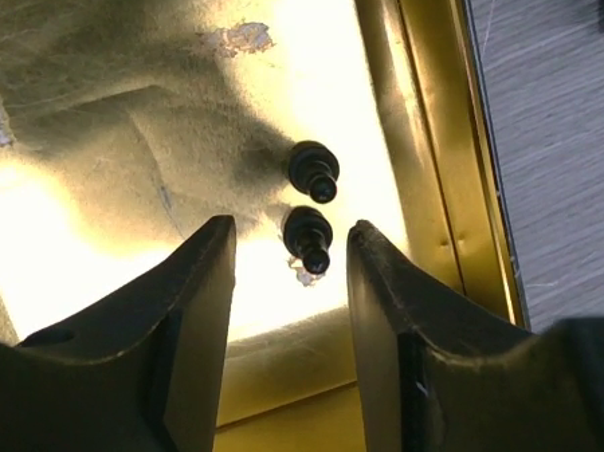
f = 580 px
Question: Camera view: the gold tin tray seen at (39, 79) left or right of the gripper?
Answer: left

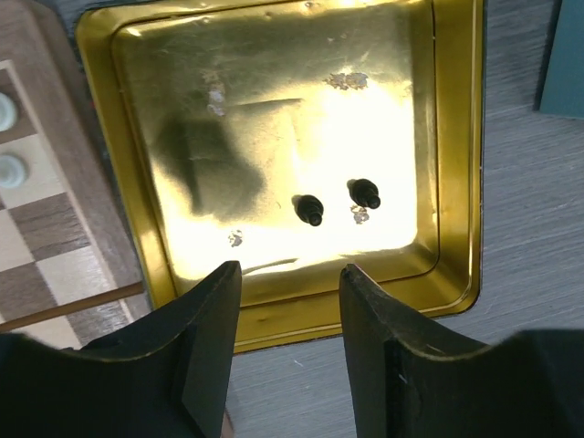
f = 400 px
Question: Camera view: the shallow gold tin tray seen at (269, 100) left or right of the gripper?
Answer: left

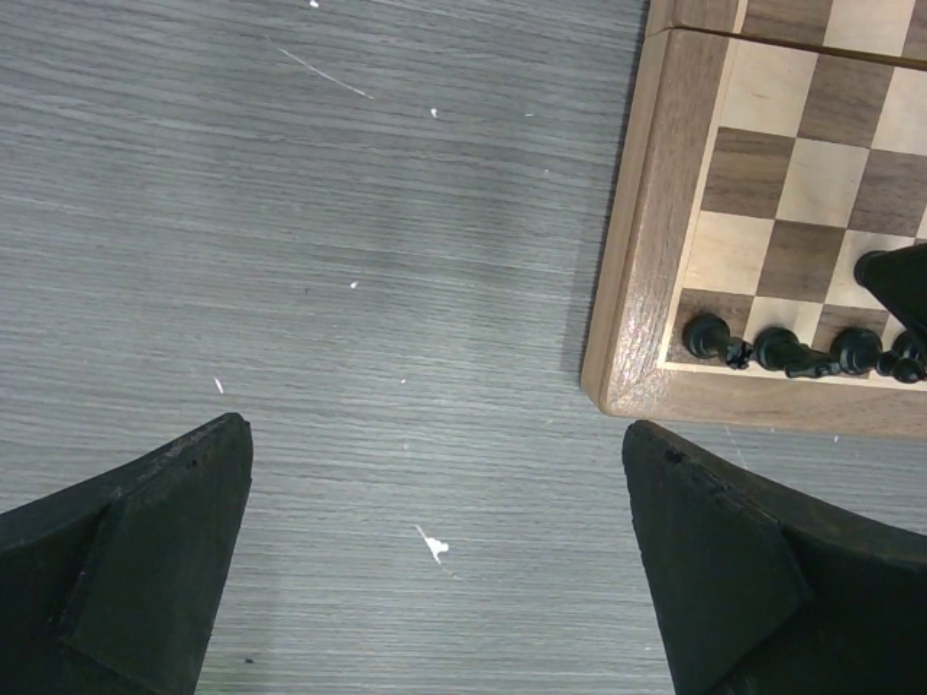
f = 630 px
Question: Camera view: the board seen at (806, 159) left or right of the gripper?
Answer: right

